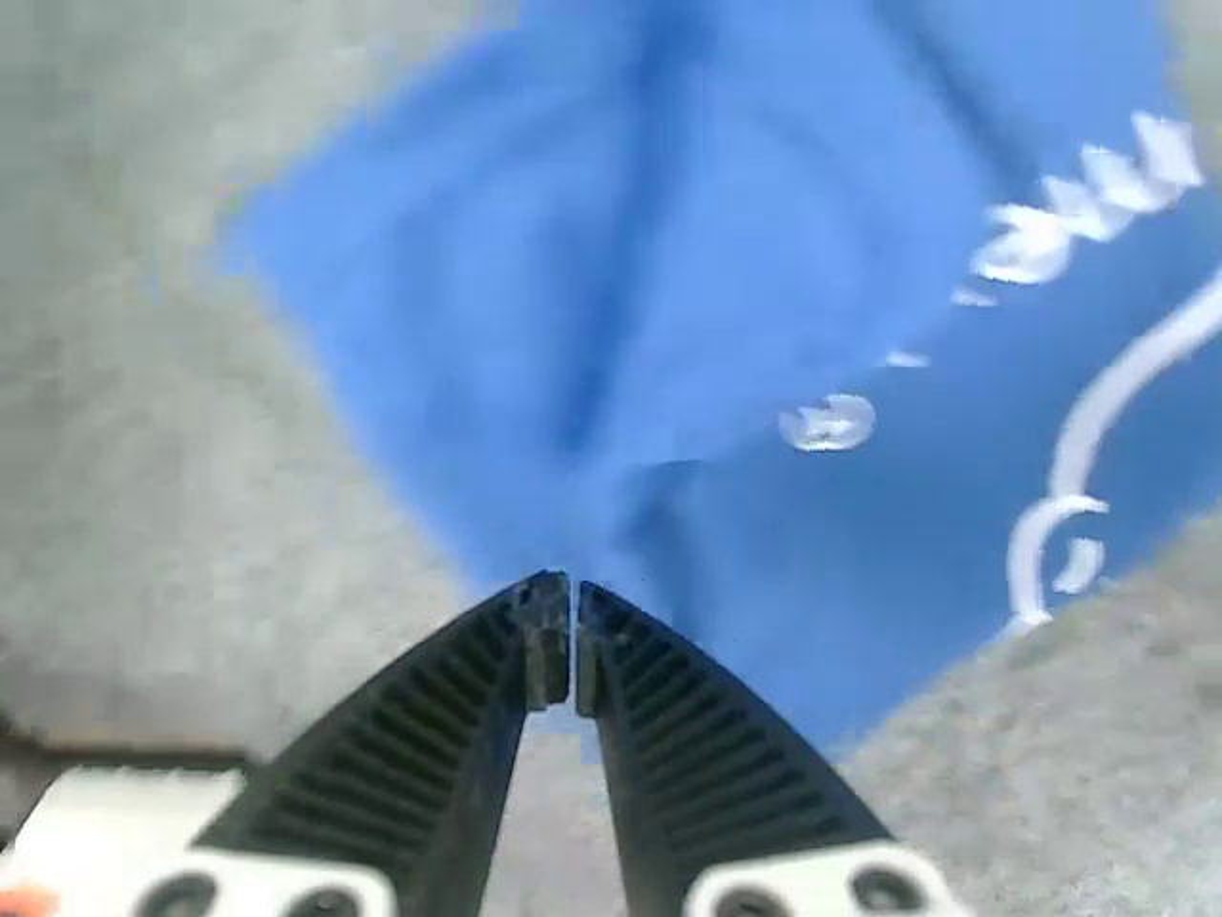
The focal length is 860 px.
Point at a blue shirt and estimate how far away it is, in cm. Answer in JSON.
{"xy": [764, 344], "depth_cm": 18.0}
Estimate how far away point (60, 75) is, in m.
0.164
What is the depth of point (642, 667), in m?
0.113
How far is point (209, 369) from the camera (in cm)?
19.2
